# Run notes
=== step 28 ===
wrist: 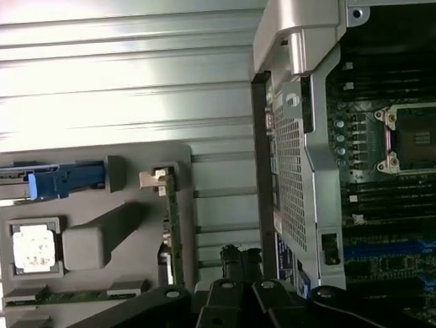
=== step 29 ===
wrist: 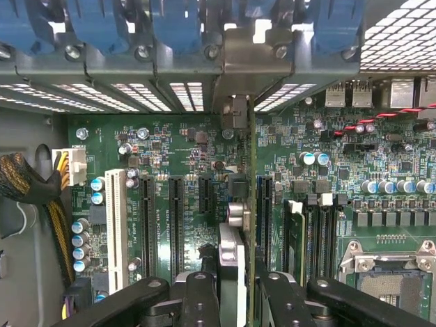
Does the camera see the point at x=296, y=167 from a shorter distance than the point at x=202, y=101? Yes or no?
No
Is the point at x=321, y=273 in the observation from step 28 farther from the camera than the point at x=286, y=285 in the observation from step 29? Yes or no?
Yes
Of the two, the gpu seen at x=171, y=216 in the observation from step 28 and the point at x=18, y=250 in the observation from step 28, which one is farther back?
point at x=18, y=250 in the observation from step 28
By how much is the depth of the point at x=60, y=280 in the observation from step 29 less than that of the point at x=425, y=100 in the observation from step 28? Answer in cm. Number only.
16.2
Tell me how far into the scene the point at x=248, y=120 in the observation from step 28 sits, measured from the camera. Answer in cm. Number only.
36.9
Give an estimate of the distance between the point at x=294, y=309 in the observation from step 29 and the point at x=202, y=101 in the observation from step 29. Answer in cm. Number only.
10.0
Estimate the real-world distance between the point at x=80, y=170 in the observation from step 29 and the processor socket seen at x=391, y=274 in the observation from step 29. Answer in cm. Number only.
23.3
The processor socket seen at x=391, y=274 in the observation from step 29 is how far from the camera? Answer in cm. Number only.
20.1
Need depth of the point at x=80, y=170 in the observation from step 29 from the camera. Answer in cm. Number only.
17.9
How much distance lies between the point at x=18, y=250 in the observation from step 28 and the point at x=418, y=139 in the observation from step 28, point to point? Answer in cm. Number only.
44.5
